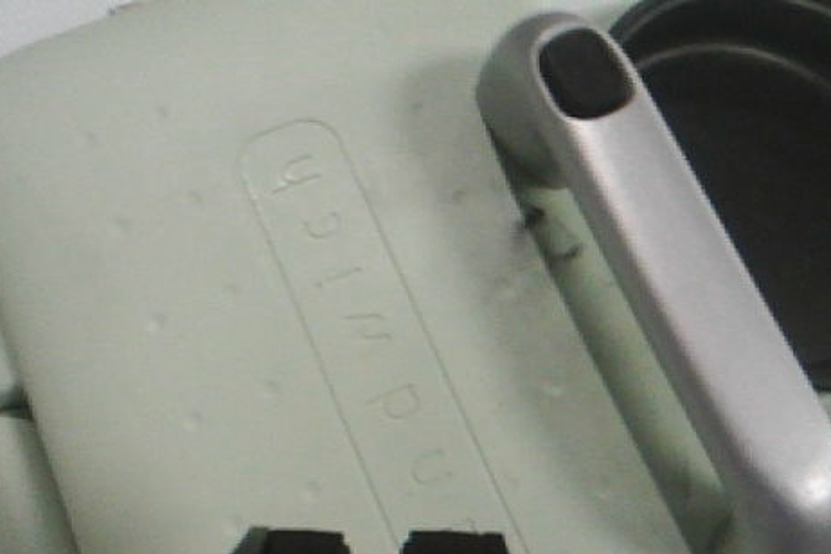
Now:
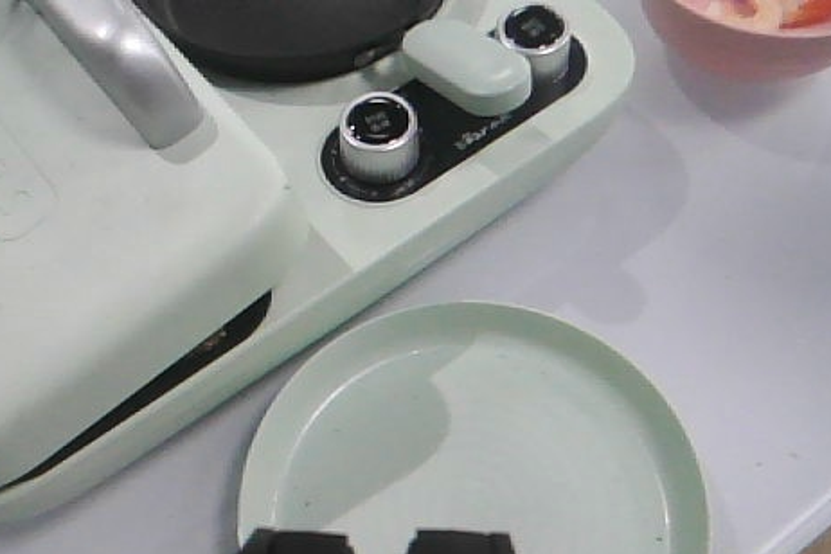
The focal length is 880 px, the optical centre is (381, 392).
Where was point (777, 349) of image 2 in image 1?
out of view
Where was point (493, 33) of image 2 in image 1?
out of view
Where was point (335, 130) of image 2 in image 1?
hidden
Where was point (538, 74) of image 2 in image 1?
out of view
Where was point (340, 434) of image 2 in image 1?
out of view
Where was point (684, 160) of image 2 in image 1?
out of view
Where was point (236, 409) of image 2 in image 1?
out of view
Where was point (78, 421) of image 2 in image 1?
out of view
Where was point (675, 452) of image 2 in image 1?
out of view
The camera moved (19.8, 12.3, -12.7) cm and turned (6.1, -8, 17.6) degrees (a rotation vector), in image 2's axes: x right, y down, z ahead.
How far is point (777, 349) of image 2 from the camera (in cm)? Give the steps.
Match in image 1: out of view, so can't triangulate
Depth ≈ 39.6 cm
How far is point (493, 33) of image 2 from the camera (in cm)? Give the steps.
Match in image 1: out of view, so can't triangulate
Depth ≈ 39.3 cm
